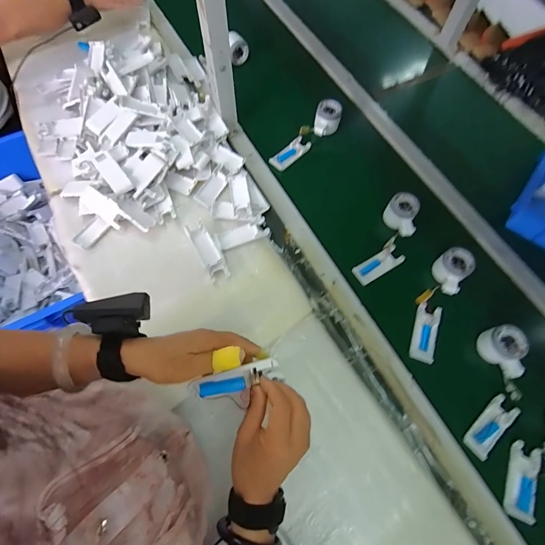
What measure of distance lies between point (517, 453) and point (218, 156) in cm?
78.3

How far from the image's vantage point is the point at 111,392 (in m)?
0.428

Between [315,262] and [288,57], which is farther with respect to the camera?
[288,57]

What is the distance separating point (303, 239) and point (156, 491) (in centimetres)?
48.5

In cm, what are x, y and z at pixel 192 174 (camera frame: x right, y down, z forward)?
(-17.7, -21.6, 70.4)

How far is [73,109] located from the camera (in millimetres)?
744

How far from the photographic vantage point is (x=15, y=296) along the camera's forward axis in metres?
0.814

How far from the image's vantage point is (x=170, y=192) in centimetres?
69.4

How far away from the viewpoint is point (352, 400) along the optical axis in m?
0.553

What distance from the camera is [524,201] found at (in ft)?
2.195

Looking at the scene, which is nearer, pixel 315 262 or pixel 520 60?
pixel 315 262

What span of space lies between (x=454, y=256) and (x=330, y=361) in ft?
1.016

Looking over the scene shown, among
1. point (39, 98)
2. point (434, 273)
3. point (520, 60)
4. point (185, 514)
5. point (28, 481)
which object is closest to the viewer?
point (28, 481)

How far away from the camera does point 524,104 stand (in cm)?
84.3

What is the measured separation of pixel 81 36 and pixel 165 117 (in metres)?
0.380

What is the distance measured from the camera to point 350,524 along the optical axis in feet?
1.575

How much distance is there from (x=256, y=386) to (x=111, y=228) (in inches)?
18.82

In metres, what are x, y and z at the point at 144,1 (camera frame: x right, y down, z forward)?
(-0.351, -0.740, 0.872)

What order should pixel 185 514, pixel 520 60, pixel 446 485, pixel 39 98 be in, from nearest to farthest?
pixel 185 514 → pixel 446 485 → pixel 39 98 → pixel 520 60

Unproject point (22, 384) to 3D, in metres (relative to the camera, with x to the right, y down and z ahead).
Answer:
(-0.253, 0.114, 0.324)

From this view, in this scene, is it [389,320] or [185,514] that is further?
[389,320]

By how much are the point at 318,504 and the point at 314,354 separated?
0.741 feet

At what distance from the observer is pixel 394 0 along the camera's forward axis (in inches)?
39.49
